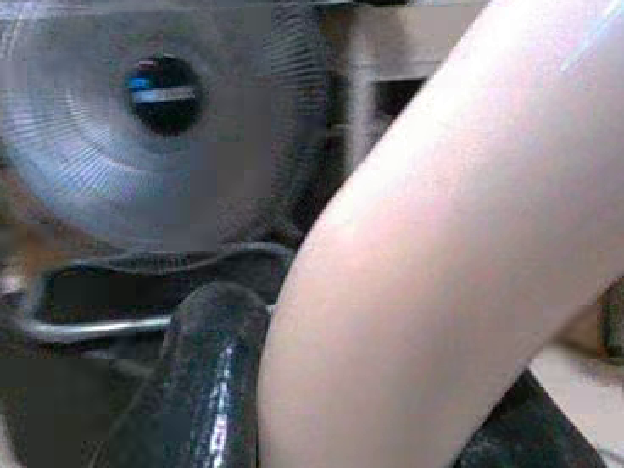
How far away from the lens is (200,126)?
79.7 centimetres

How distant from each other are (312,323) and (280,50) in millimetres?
799

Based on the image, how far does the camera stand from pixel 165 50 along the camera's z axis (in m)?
0.768

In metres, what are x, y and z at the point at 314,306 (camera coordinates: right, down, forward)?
(0.000, 0.006, 0.061)

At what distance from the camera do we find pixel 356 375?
0.058 meters

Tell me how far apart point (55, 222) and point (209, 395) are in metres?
0.770

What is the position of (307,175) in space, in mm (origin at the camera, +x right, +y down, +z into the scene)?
(-6, -75, 891)

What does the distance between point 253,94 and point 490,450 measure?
0.784m

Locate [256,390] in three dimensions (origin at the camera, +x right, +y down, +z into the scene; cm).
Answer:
(-0.5, 1.5, 6.6)

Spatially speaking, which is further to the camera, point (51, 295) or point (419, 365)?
point (51, 295)

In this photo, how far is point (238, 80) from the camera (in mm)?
806

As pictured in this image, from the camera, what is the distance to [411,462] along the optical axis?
0.060 meters

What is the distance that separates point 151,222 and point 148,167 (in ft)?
0.229

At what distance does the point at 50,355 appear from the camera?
831 mm

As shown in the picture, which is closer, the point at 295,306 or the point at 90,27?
the point at 295,306

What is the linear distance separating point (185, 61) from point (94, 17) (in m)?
0.107

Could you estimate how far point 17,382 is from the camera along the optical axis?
883mm

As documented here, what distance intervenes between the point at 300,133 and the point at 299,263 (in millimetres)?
808

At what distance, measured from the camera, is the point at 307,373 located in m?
0.061

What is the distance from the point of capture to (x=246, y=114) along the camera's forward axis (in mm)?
820

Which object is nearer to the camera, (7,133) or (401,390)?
(401,390)
